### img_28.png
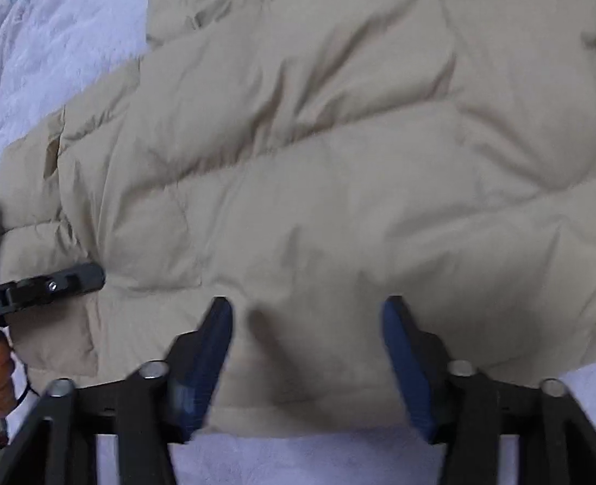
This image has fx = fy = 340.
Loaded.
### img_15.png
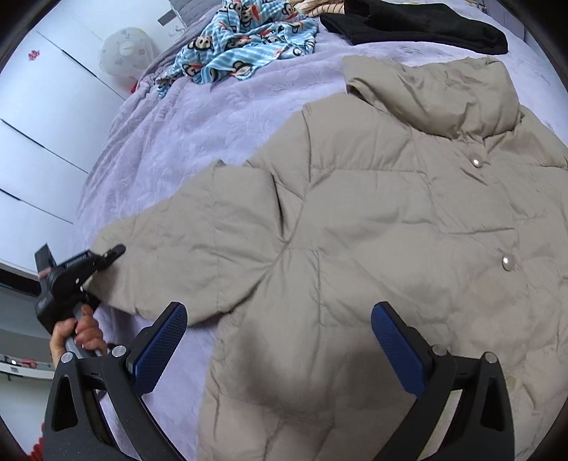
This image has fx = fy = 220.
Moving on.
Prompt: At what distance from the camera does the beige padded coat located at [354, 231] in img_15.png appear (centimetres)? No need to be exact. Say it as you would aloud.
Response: sixteen centimetres

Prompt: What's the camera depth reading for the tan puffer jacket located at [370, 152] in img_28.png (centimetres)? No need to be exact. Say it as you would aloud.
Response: fourteen centimetres

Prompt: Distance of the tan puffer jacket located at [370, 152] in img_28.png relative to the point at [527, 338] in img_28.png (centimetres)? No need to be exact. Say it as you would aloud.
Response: eleven centimetres

